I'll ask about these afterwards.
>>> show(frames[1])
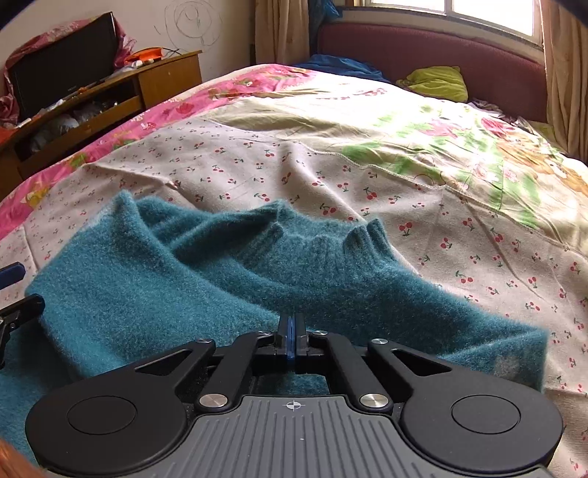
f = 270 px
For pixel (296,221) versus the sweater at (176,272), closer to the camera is the sweater at (176,272).
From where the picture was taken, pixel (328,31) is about 1.49 meters away.
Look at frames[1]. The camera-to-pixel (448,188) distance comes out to 0.27 meters.
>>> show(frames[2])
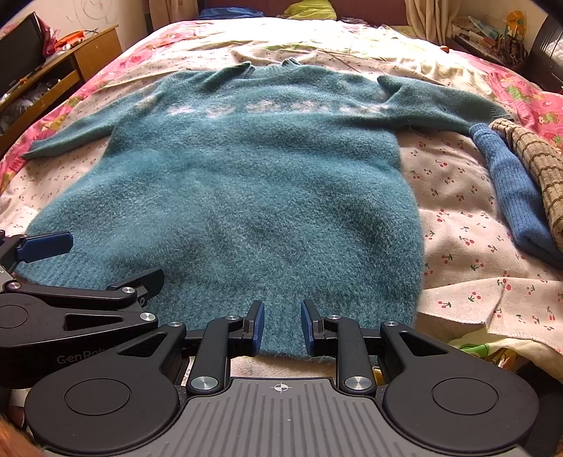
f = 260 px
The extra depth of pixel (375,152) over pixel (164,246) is 0.08 meters.
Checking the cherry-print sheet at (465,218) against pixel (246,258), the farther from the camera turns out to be the cherry-print sheet at (465,218).
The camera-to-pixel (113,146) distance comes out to 0.32 meters.
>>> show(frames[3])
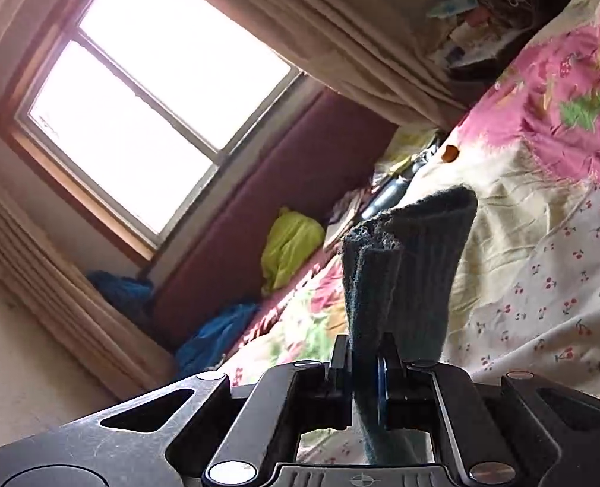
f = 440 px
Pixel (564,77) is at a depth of 0.55 meters.
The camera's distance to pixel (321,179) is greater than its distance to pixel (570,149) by 1.52 meters.
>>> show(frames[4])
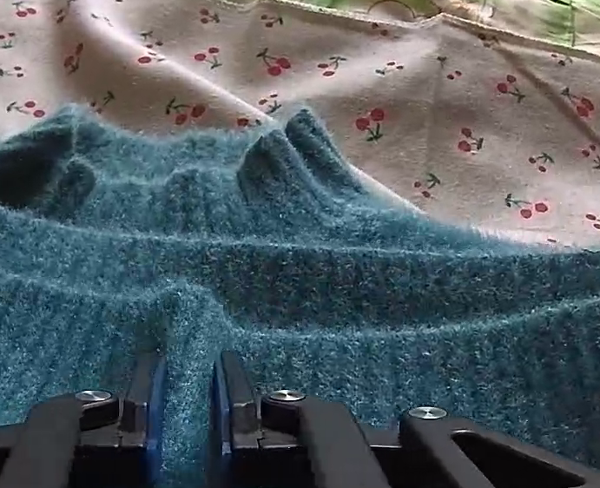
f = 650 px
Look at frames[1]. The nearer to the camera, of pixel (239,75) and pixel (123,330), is pixel (123,330).
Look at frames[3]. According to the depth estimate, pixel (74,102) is 2.32 meters from the camera.
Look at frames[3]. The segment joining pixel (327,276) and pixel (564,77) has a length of 0.70 meters.
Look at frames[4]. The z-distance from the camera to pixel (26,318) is 0.17 meters.
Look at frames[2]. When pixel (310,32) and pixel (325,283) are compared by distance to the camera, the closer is pixel (325,283).
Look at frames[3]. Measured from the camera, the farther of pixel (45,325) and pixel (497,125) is pixel (45,325).
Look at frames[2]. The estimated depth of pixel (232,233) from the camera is 0.23 meters.
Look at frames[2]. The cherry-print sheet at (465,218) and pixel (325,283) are 0.21 meters apart.
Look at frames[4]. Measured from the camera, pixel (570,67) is 0.30 meters away.
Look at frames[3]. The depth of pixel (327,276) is 1.07 meters.
